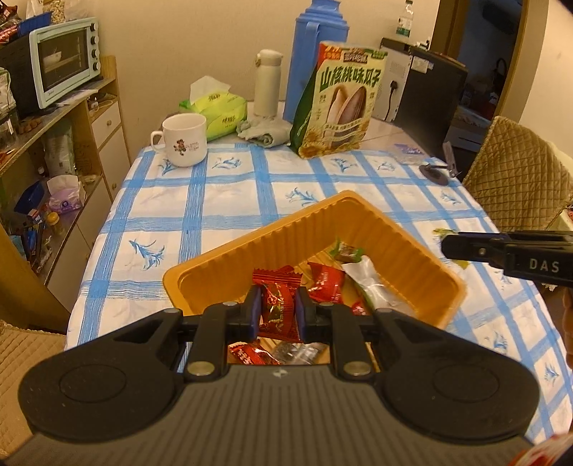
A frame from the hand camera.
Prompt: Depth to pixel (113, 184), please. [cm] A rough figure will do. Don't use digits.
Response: One hundred six centimetres.

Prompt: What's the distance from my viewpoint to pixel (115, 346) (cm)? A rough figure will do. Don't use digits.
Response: Six centimetres.

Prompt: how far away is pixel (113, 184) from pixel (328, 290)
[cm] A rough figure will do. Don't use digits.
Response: One hundred sixteen centimetres.

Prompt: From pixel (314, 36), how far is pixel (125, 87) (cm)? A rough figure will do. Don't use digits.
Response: One hundred centimetres.

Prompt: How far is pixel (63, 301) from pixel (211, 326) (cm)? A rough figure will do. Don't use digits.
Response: Ninety-one centimetres.

